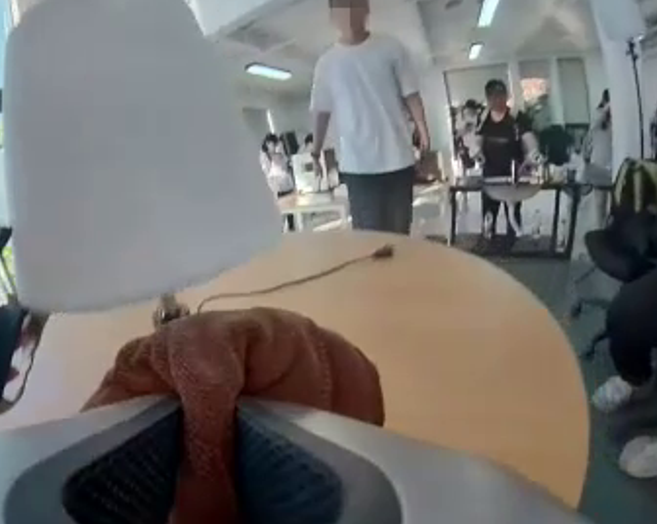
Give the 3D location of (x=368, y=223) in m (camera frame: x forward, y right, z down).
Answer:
(1.621, 0.214, -0.199)

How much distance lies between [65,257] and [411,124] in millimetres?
1602

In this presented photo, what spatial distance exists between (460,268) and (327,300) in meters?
0.259

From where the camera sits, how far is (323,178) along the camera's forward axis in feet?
10.376

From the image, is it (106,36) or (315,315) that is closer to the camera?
(106,36)

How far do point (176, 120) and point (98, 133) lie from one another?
4.3cm

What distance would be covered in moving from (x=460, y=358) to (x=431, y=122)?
6451 mm

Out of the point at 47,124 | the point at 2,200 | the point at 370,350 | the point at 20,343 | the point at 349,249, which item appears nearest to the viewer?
the point at 47,124

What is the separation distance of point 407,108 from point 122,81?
1536 millimetres

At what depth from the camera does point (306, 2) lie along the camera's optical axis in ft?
7.713

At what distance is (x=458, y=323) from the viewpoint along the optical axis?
420 millimetres

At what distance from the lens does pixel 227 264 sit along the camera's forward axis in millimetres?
155

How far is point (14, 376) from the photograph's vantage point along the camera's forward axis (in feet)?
0.396

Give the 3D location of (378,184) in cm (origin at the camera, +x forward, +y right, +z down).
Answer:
(150.7, 25.6, -37.7)

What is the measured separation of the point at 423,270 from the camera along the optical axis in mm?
583

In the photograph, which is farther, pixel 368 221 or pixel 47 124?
pixel 368 221

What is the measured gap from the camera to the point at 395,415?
0.290 metres

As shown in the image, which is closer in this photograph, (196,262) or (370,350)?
(196,262)

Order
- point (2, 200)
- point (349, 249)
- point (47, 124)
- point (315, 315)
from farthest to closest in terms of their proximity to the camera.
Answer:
point (2, 200) → point (349, 249) → point (315, 315) → point (47, 124)

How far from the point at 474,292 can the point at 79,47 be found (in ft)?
1.825

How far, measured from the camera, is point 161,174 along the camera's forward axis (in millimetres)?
128

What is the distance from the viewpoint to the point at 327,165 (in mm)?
3173

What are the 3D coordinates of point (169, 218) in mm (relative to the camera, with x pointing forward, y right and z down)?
(131, -78, -22)
